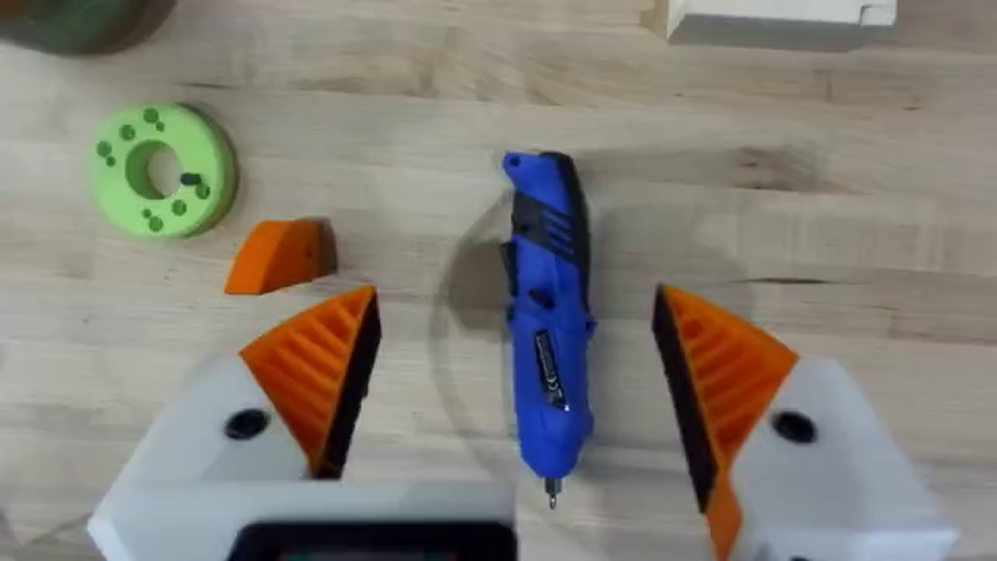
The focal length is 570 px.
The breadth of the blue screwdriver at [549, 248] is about 5.2 cm.
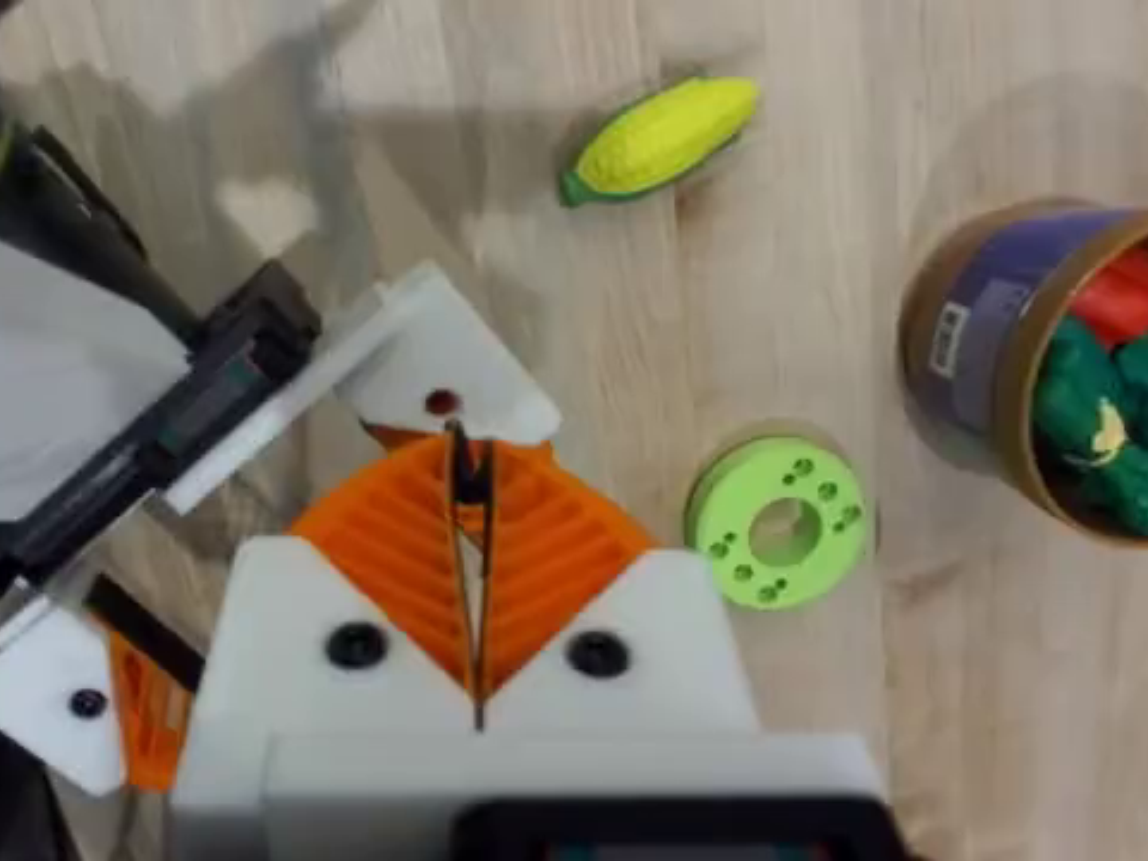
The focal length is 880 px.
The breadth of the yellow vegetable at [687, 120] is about 3.5 cm.
